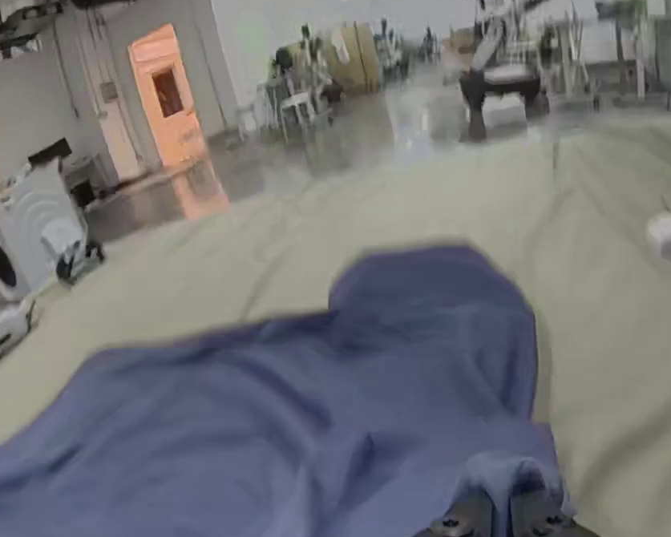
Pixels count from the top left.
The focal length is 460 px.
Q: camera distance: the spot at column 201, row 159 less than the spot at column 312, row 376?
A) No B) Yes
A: A) No
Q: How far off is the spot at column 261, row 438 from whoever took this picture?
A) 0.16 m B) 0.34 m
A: B) 0.34 m
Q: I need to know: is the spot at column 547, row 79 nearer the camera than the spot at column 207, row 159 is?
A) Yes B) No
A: A) Yes
